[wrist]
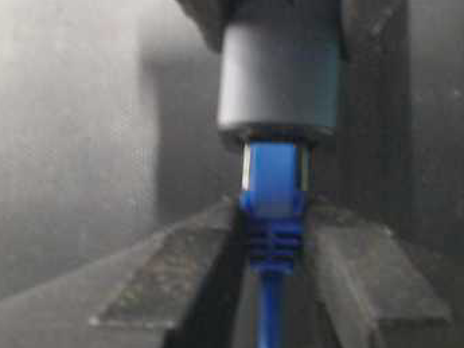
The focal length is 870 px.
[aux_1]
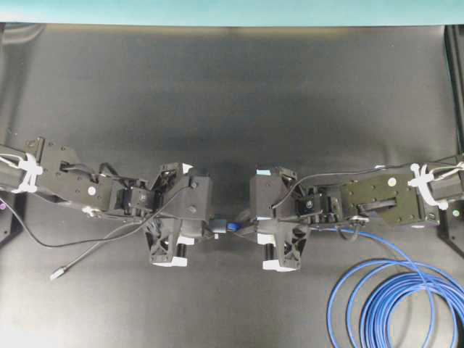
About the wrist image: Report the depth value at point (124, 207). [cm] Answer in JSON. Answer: {"result_cm": 20.6}
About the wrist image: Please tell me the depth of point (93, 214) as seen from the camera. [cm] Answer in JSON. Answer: {"result_cm": 20.7}
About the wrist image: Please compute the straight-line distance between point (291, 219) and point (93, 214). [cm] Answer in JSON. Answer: {"result_cm": 6.5}
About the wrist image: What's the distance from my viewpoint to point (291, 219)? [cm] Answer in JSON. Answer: {"result_cm": 15.8}
